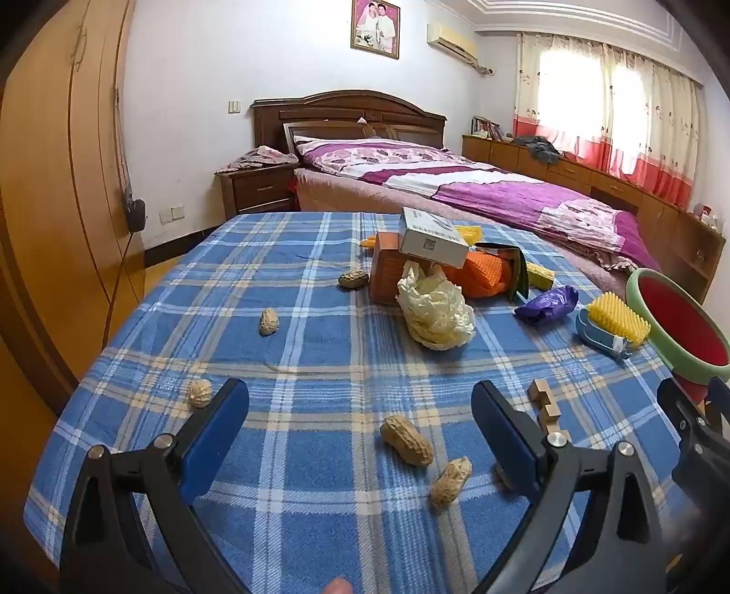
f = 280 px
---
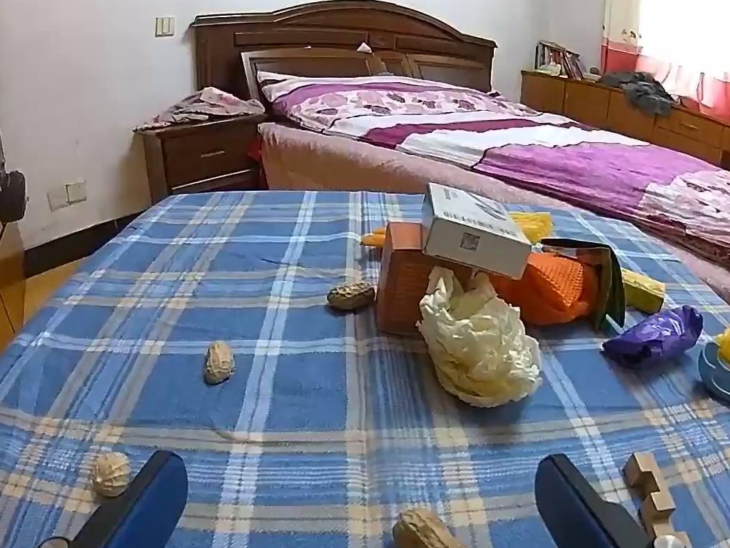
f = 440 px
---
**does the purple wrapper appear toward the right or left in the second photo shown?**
right

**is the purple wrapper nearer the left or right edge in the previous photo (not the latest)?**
right

